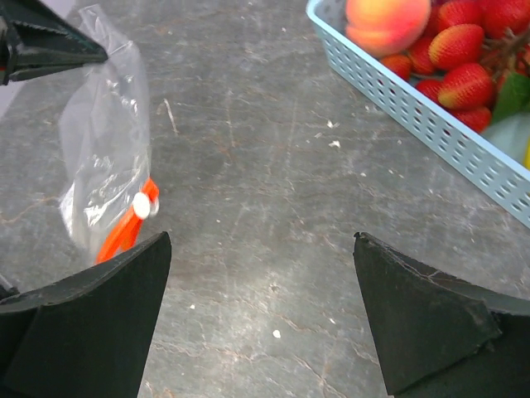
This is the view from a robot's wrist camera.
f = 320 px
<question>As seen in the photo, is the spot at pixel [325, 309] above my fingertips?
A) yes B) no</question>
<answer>B</answer>
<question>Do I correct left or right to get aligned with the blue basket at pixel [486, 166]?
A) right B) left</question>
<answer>A</answer>
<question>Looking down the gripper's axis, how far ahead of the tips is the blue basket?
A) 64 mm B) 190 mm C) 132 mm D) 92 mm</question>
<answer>D</answer>
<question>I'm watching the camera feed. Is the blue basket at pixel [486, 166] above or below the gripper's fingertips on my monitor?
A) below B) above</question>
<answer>B</answer>
